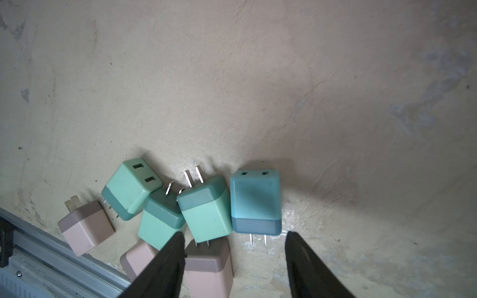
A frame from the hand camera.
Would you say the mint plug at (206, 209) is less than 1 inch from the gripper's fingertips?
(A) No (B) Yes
A
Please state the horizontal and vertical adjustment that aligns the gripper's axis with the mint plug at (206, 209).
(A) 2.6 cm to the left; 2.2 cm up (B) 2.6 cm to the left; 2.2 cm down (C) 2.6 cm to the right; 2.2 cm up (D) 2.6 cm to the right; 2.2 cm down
B
